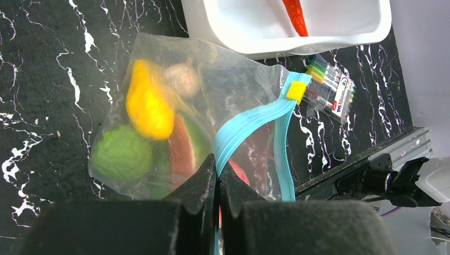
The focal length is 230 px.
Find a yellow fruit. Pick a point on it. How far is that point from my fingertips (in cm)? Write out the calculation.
Where the fingertips would meet: pixel (217, 158), depth ~ 14.9 cm
Yellow fruit: pixel (150, 111), depth ~ 27.1 cm
Ahead = object depth - fingertip depth = 27.1 - 14.9 = 12.2 cm
Right of the fingertips ~ -8.1 cm
Down from the fingertips ~ -4.0 cm
Total distance = sqrt(ahead**2 + right**2 + down**2) = sqrt(12.2**2 + (-8.1)**2 + (-4.0)**2) = 15.2 cm
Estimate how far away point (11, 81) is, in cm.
28.3
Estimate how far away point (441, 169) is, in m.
0.37
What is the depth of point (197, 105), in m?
0.24
